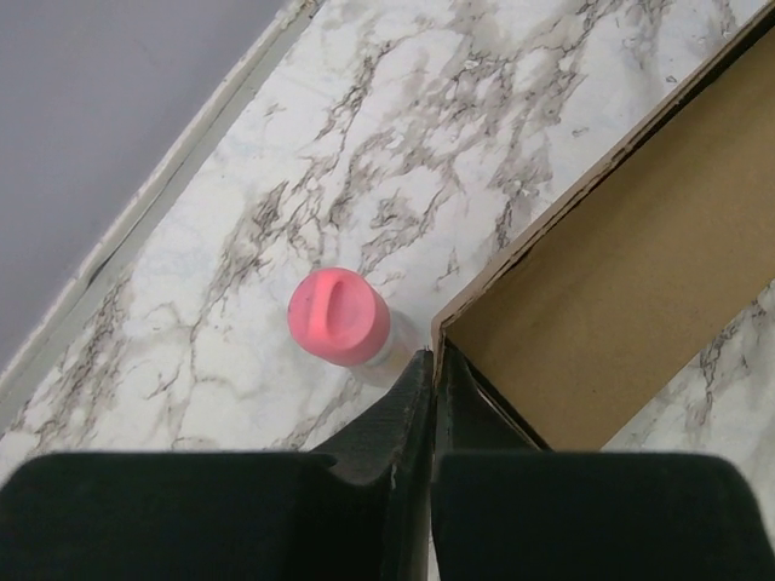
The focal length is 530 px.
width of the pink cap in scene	4.8 cm
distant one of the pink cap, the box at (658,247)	The pink cap
